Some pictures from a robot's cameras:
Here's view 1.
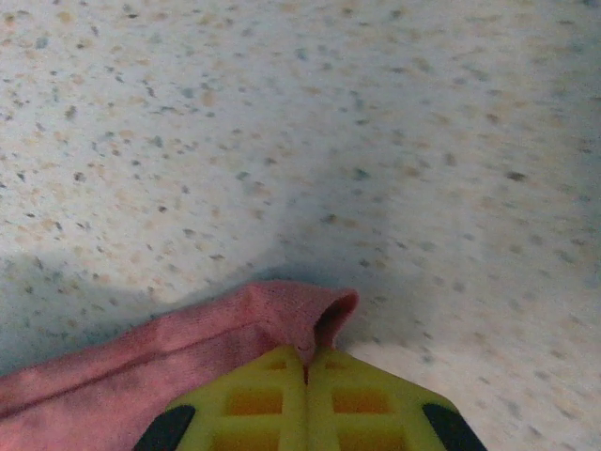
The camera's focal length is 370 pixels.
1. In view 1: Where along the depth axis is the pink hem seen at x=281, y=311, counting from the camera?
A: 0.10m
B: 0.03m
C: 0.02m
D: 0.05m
A
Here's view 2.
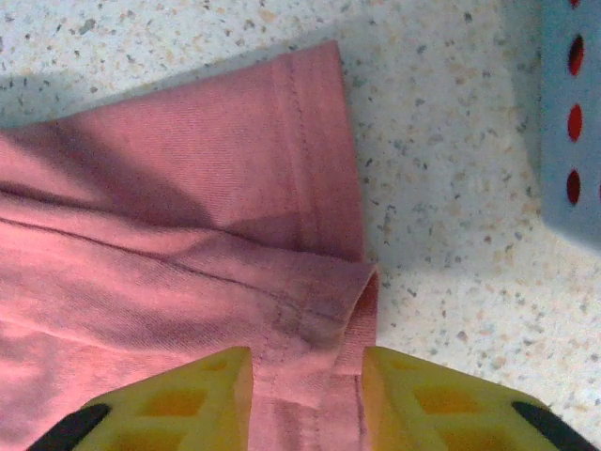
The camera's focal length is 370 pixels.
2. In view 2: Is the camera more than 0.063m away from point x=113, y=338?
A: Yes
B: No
A
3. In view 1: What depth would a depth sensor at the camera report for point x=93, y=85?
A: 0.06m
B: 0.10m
B
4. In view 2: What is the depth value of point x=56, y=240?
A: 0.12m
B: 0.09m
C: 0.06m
A
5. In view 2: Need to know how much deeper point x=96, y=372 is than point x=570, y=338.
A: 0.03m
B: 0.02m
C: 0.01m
A
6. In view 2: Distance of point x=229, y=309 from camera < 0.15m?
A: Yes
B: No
A
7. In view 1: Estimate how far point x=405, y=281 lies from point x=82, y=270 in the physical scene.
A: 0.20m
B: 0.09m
B
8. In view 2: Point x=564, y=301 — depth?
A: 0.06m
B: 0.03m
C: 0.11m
C
